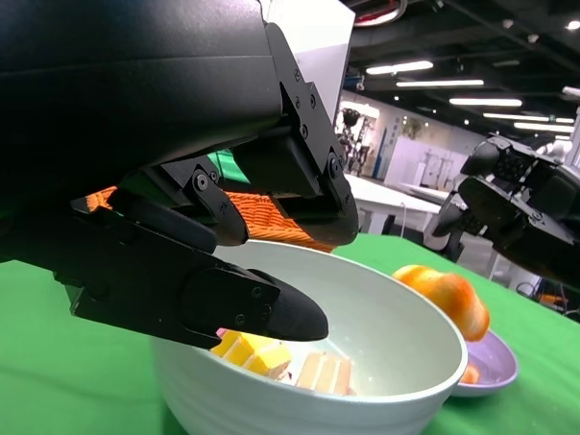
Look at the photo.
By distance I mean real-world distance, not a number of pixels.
Distance (the spot at pixel x=170, y=426, the spot at pixel x=485, y=61) - 269.0 inches
direct distance the spot at pixel x=456, y=10–the spot at pixel x=494, y=416 - 237.7 inches
closest to lens, the spot at pixel x=170, y=426 or the spot at pixel x=485, y=61 - The spot at pixel x=170, y=426
more distant: the spot at pixel x=456, y=421 or the spot at pixel x=456, y=10 - The spot at pixel x=456, y=10
the spot at pixel x=494, y=416 camera range - 12.3 inches
depth excess of the spot at pixel x=444, y=171 over the spot at pixel x=79, y=355 - 219.3 inches
